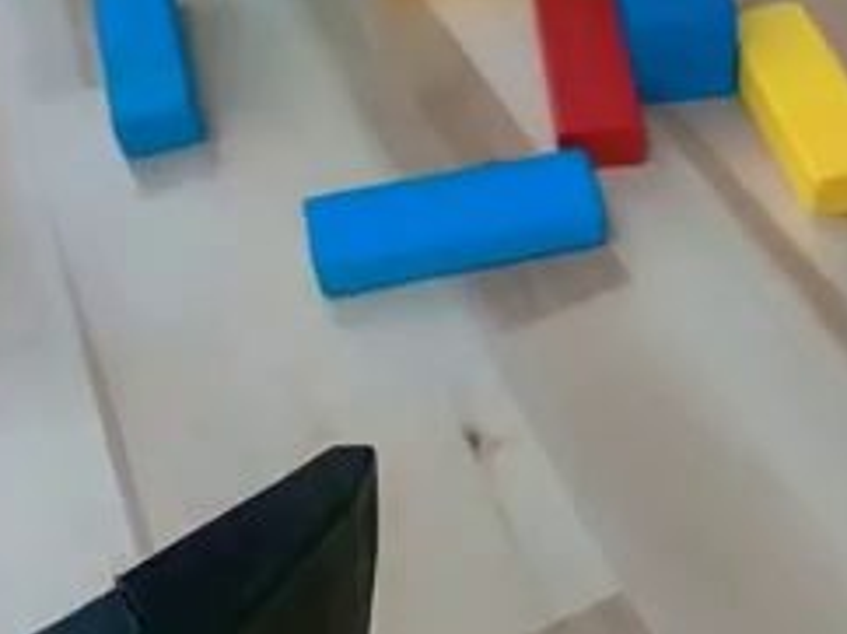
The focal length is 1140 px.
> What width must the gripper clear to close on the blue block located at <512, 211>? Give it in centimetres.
About 2.6cm.
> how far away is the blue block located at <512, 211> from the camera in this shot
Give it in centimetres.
Somewhere near 28.8cm.
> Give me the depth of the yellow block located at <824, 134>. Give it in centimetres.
Somewhere near 30.0cm.
